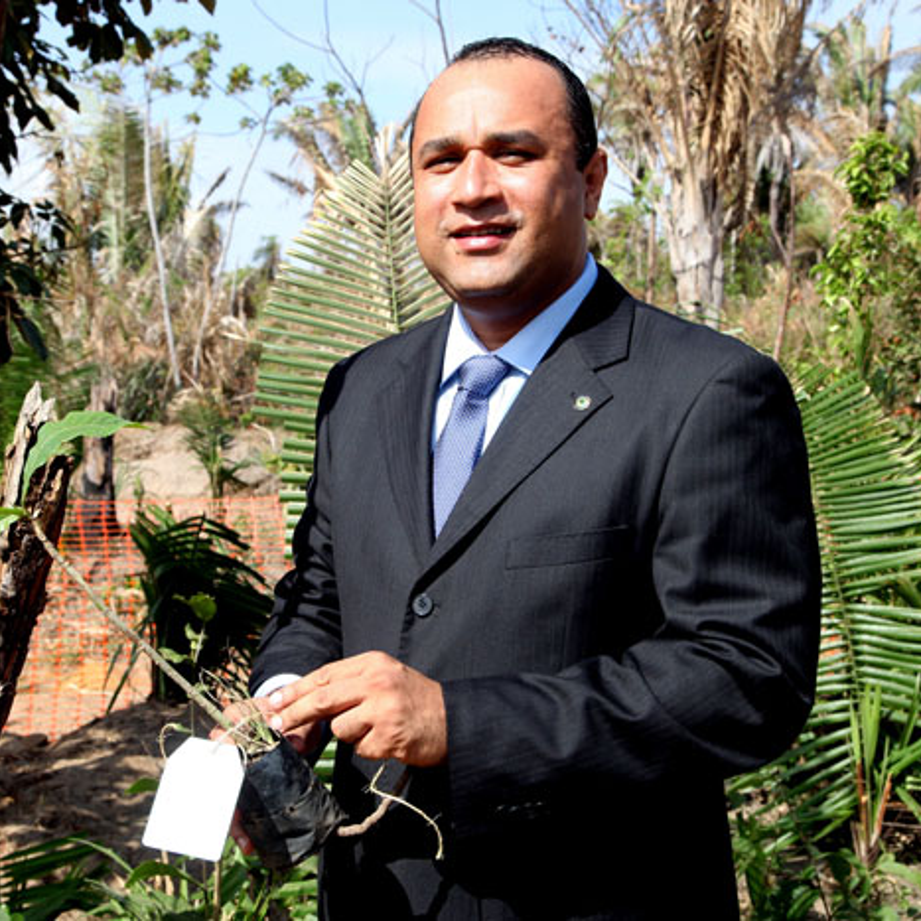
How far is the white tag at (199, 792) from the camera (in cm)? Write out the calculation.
Edges: (211, 739), (180, 855)
True span ≈ 12.9 cm
Span in the image = √((211 − 180)² + (855 − 739)²) = 120 px
Focal length ≈ 1100 px
Depth = focal length × true span ÷ span in the image = 1100 × 12.9 ÷ 120 = 118.2 cm
